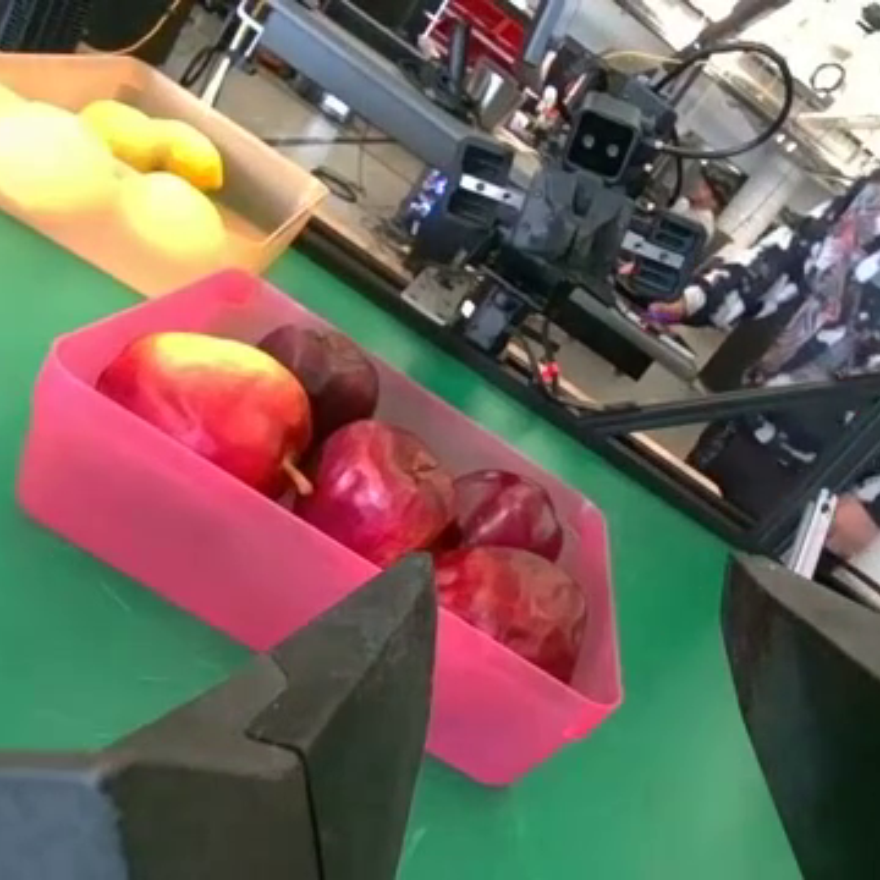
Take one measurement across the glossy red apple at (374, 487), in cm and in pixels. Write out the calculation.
Real size ≈ 6.4 cm
Endpoints: (318, 453), (443, 529)
Size in pixels = √((443 − 318)² + (529 − 453)²) = 146 px
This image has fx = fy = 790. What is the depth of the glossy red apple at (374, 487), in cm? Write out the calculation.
Depth = focal length × real size ÷ size in pixels = 790 × 6.4 ÷ 146 = 34.6 cm
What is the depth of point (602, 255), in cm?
54.8
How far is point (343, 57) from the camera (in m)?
1.052
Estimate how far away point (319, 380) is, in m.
0.391
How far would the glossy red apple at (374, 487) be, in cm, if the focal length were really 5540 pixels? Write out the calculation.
Depth = focal length × real size ÷ size in pixels = 5540 × 6.4 ÷ 146 = 242.8 cm
